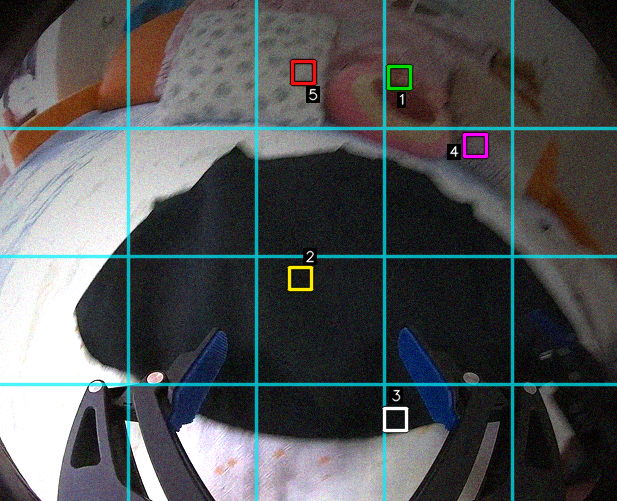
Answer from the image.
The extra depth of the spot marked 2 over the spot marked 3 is 5.3cm.
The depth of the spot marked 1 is 41.6cm.
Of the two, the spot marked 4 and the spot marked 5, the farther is the spot marked 4.
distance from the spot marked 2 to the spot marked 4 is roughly 70.8cm
